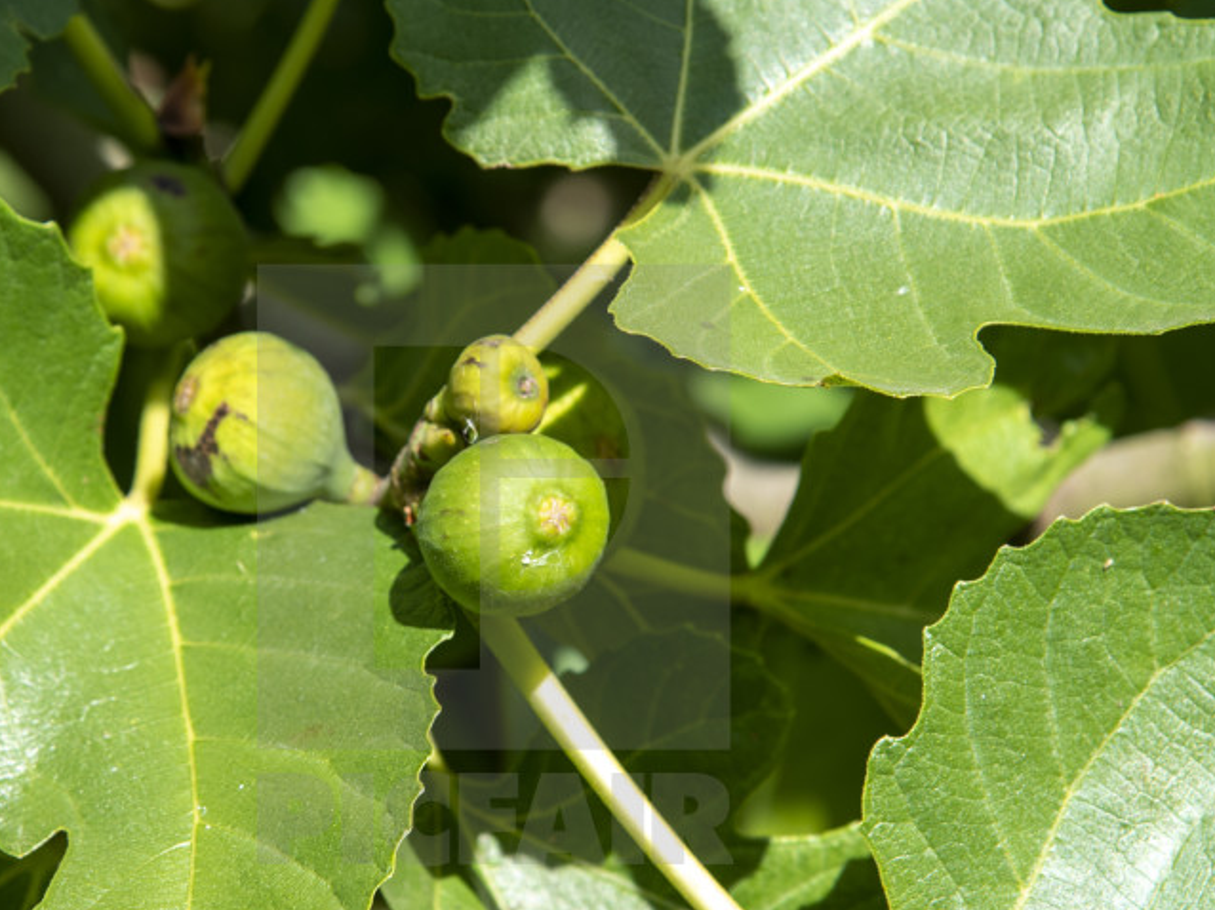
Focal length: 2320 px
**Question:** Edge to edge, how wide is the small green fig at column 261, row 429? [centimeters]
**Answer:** Approx. 2.9cm

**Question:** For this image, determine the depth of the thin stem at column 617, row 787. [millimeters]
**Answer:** Approx. 363mm

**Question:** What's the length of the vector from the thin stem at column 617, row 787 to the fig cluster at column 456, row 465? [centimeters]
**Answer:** Approx. 5.8cm

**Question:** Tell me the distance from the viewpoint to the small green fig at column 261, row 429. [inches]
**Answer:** Approx. 14.5in

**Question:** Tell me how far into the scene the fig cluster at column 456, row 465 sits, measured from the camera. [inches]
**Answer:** Approx. 13.8in

